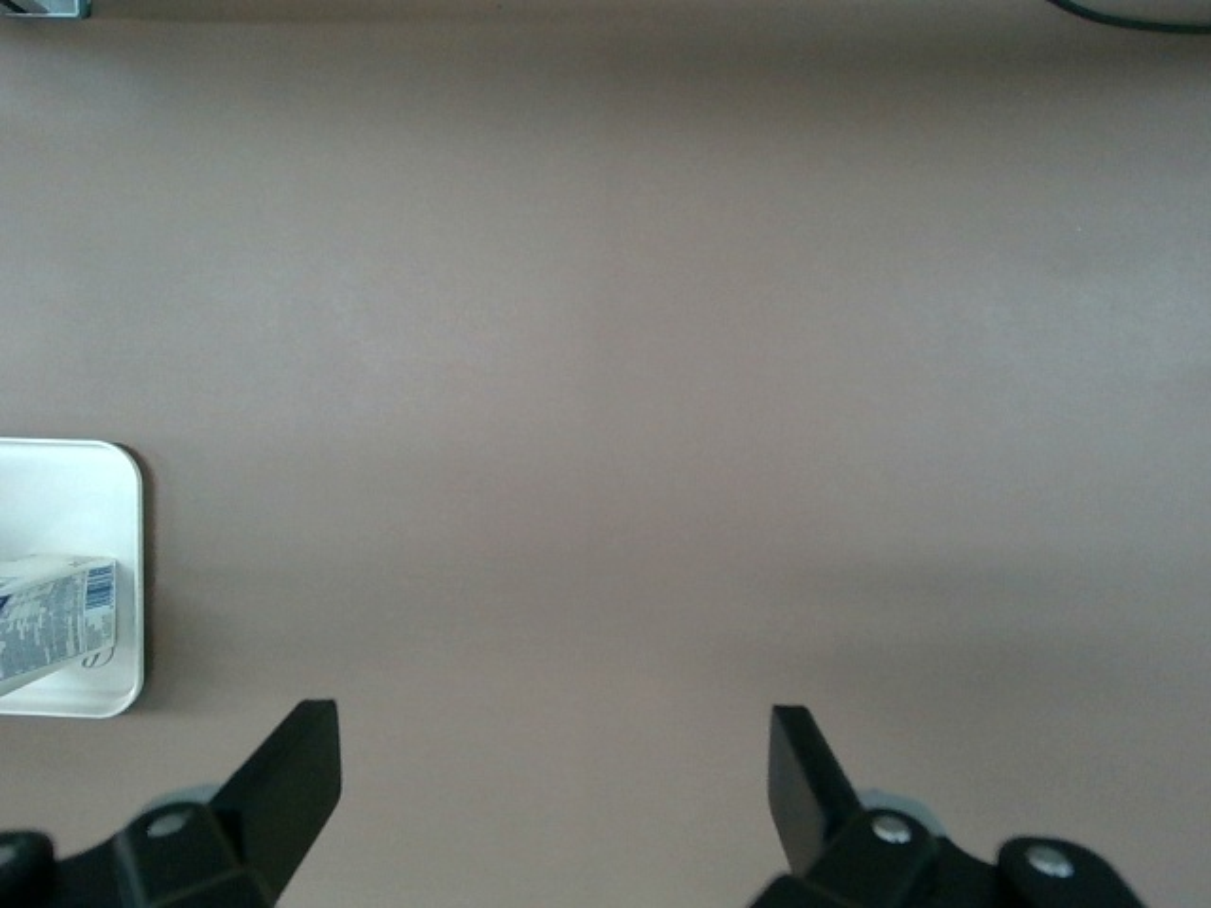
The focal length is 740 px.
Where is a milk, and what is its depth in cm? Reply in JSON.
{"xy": [57, 615], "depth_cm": 51.9}
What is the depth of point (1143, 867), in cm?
54.7
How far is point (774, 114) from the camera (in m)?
0.534
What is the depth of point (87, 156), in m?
0.561
